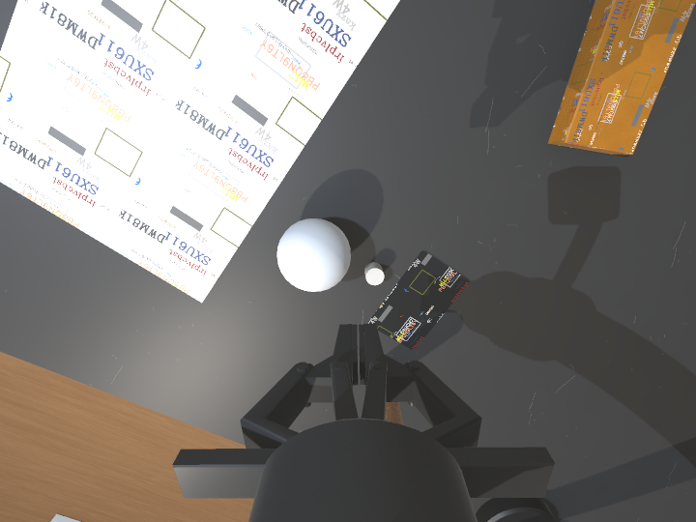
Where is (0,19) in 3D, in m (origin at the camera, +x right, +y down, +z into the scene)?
(-0.241, -0.167, 0.225)

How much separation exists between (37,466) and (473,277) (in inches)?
72.19

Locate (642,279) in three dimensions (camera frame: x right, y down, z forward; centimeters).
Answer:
(26.4, 1.7, 29.0)

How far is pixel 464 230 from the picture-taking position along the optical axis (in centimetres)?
27.5

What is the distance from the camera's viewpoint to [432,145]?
253 millimetres

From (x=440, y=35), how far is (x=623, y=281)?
262mm

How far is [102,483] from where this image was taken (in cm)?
130.3

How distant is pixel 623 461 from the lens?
0.360 meters

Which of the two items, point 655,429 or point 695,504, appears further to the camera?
point 695,504

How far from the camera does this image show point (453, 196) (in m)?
0.266

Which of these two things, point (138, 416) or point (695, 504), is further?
point (138, 416)

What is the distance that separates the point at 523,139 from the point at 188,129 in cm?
25.8

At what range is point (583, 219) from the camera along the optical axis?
272 mm

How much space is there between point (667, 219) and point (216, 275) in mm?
389

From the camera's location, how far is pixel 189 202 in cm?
26.6

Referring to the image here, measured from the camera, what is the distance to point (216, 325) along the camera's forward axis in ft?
0.993

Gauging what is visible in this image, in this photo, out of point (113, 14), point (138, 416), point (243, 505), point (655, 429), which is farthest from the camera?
point (243, 505)

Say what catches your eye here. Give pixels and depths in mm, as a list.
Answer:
- card [419,301]: 295 mm
- ball [313,254]: 223 mm
- cap [374,274]: 270 mm
- box [619,73]: 218 mm
